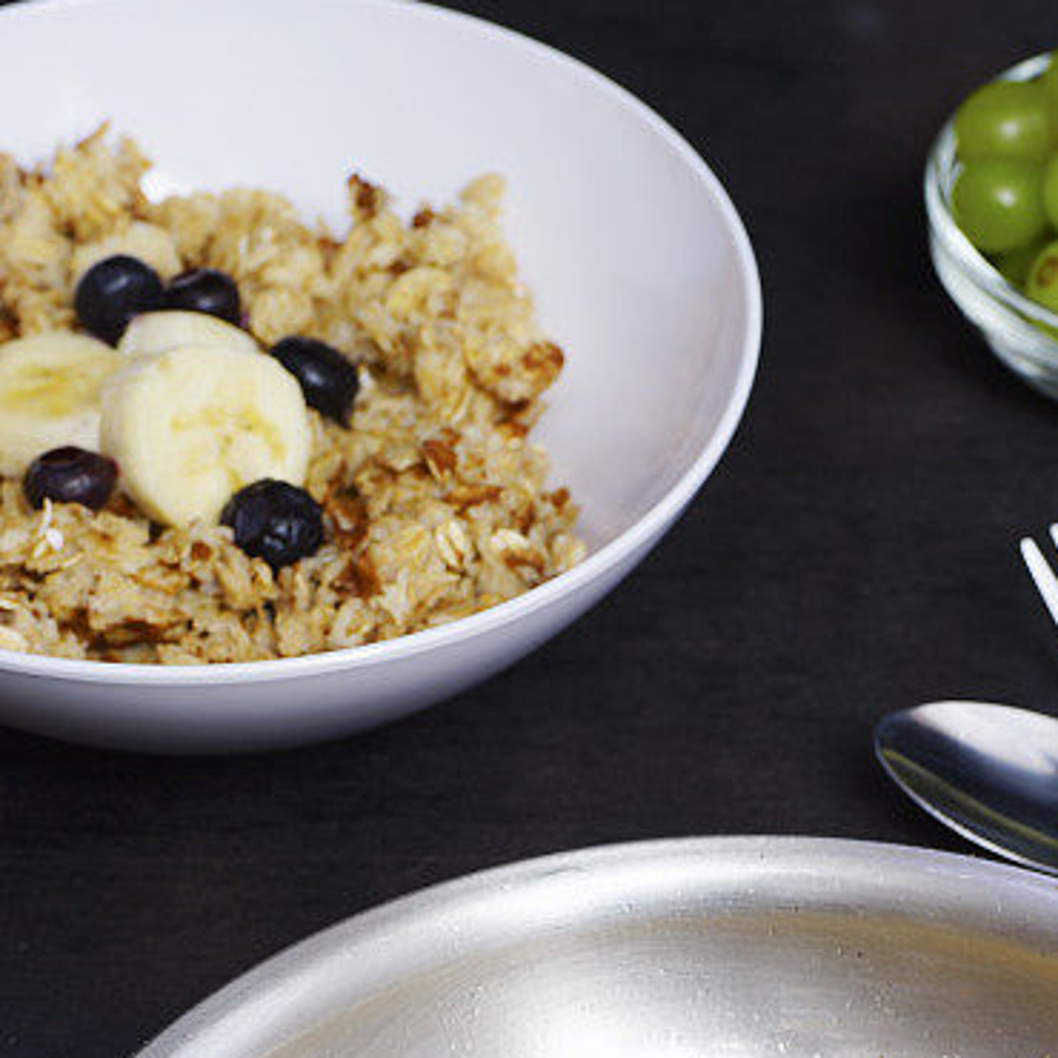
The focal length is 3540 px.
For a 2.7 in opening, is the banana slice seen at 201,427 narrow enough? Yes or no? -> Yes
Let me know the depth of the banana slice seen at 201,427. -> Approximately 58.2 cm
